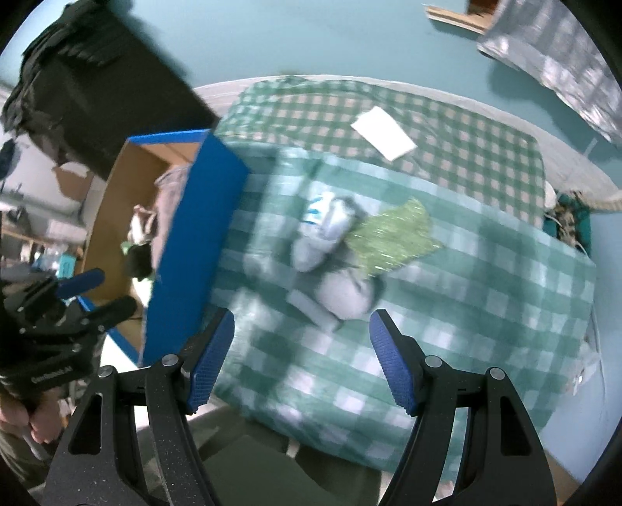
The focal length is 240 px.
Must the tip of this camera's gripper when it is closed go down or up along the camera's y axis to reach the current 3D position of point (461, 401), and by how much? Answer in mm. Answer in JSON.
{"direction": "down", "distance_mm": 18}

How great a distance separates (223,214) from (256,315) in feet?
0.48

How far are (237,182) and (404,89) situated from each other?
687 mm

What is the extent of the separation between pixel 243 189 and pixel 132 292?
0.30 meters

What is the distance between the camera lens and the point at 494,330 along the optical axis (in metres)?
0.22

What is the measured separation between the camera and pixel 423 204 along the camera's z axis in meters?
0.27

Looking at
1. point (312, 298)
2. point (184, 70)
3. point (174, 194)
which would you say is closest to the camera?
point (312, 298)

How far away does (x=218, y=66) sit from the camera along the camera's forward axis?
2.382ft

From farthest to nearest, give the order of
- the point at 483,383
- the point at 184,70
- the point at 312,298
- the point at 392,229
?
the point at 184,70 > the point at 312,298 > the point at 392,229 > the point at 483,383

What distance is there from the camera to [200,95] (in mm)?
942

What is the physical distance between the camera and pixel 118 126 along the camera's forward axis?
0.63m

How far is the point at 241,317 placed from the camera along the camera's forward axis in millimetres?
312

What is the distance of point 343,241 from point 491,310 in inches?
8.56

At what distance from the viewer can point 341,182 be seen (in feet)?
1.01

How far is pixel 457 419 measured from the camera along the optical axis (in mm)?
207

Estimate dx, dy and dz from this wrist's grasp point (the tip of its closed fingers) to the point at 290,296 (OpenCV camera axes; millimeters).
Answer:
(-15, 18, 161)

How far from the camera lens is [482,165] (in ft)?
1.79

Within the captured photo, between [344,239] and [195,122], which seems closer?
[344,239]

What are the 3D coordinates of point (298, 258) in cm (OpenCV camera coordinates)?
(-0.3, 0.8, 27.0)

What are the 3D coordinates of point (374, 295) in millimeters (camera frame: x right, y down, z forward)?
(86, 52, 272)

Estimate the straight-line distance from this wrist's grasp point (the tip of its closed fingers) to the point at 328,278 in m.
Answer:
0.13

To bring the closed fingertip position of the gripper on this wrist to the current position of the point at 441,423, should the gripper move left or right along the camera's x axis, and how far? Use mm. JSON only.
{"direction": "right", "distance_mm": 38}

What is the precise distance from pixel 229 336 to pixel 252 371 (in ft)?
0.74

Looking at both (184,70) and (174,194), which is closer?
(174,194)

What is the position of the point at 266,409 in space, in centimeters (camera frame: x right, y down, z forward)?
(-4.8, 21.5, 27.6)

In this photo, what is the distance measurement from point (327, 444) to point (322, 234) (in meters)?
0.28

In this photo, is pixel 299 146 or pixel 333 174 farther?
pixel 299 146
